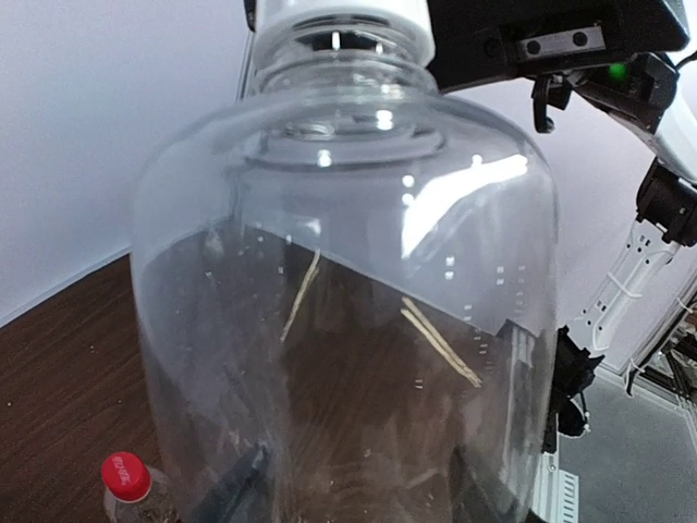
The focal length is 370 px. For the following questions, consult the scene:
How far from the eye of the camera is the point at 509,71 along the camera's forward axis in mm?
121

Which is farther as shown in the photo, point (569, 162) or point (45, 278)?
point (569, 162)

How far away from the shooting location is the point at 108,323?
0.441 m

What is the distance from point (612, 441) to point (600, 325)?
264mm

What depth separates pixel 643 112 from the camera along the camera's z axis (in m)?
0.177

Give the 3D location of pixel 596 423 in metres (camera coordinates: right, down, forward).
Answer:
(0.422, 0.267, 0.519)

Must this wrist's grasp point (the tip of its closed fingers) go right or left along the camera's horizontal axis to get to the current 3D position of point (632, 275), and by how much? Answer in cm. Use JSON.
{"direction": "right", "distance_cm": 34.3}

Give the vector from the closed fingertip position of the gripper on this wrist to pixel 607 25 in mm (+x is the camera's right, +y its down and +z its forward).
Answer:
(92, -145, 1)

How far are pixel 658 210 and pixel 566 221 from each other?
265mm

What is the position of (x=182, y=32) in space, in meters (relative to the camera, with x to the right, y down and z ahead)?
(-0.303, -0.415, 0.491)

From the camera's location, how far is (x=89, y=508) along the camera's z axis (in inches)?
9.60

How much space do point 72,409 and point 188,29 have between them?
2.013ft

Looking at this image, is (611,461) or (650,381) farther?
(650,381)

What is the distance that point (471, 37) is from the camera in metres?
0.122

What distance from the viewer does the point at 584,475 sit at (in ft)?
1.386

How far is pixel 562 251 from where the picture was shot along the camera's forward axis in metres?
0.627

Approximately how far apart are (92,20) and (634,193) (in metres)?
0.914

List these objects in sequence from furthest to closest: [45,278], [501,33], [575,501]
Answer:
[45,278]
[575,501]
[501,33]

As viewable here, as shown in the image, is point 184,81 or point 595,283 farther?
point 595,283

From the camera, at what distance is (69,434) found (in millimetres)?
295

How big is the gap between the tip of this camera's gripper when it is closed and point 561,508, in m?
0.472

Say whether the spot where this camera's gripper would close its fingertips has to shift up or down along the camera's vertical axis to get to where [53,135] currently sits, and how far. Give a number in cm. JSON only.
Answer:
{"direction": "up", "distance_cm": 24.5}

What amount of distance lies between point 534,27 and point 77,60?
0.553 meters

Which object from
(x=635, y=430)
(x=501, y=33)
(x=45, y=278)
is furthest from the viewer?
(x=635, y=430)

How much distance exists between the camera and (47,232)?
0.417 m

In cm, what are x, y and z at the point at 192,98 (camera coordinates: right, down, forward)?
(-31.4, -32.9, 59.5)

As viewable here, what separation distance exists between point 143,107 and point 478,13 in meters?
0.588
